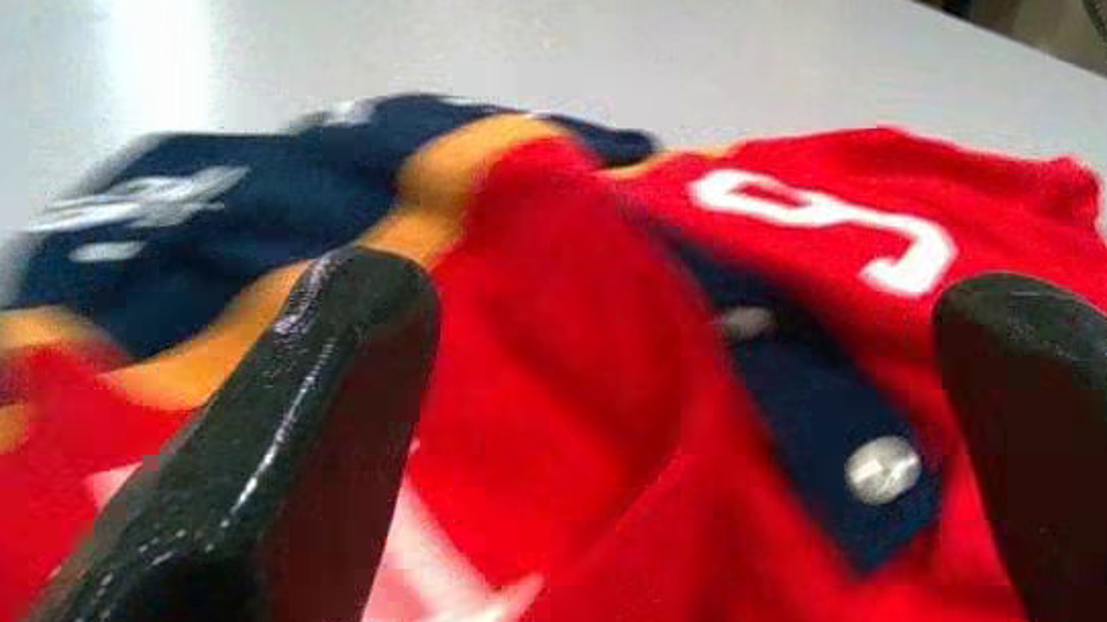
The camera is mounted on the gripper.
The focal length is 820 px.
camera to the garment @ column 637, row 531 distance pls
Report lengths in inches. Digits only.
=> 5.5
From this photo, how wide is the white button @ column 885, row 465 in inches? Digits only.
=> 0.5
